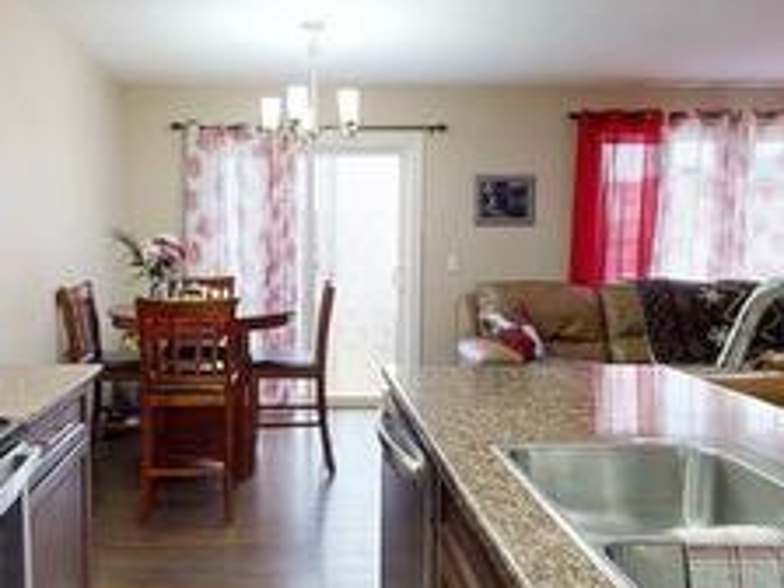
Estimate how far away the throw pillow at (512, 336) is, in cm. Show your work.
Edges: (481, 314), (544, 355)
Actual size ≈ 41.9 cm
Size in pixels = √((544 - 481)² + (355 - 314)²) = 75 px
Focal length ≈ 850 px
Depth = focal length · actual size / size in pixels = 850 · 41.9 / 75 = 474.9 cm
